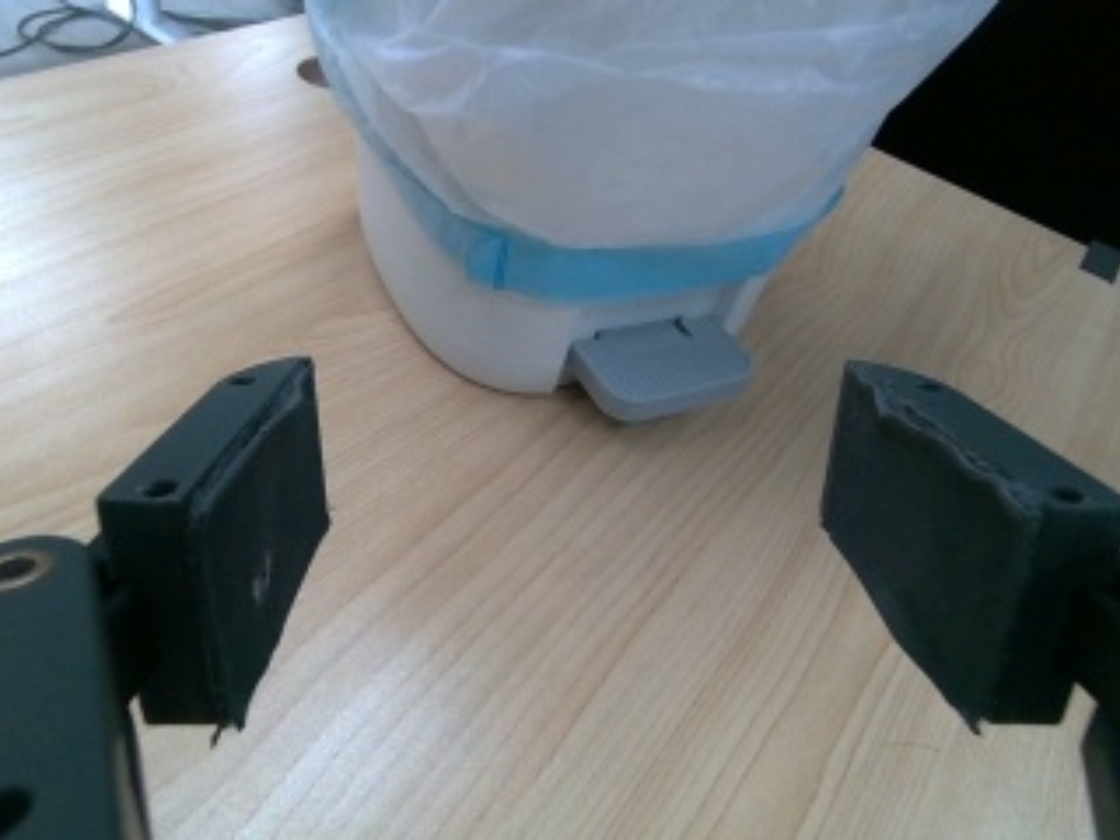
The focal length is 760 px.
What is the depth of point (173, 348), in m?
0.300
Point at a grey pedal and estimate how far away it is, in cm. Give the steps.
Pixel: (663, 369)
Edge pixels: (577, 383), (746, 355)
Apparent size = sqrt((746 - 577)^2 + (383 - 355)^2) = 171 px
True size: about 7.0 cm
Depth = focal length * true size / apparent size = 760 * 7.0 / 171 = 31.1 cm
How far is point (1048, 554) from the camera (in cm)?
7.2
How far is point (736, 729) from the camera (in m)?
0.229
